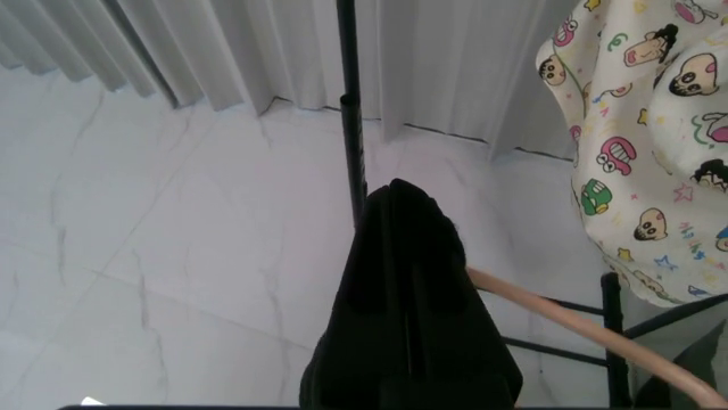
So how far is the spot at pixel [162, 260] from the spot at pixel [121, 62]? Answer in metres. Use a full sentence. The direct distance between the spot at pixel [162, 260] and the spot at pixel [121, 62] works out to 0.839 m.
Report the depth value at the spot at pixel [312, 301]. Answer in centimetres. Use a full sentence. The spot at pixel [312, 301] appears at a camera distance of 113.9 cm.
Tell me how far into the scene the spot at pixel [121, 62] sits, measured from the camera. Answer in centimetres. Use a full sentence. In camera coordinates, the spot at pixel [121, 62] has a depth of 144.9 cm.
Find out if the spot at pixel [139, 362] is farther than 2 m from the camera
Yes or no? no
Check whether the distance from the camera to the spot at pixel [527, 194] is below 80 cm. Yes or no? no
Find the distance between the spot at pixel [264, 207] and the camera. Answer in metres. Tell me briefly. The depth of the spot at pixel [264, 207] is 1.315 m.
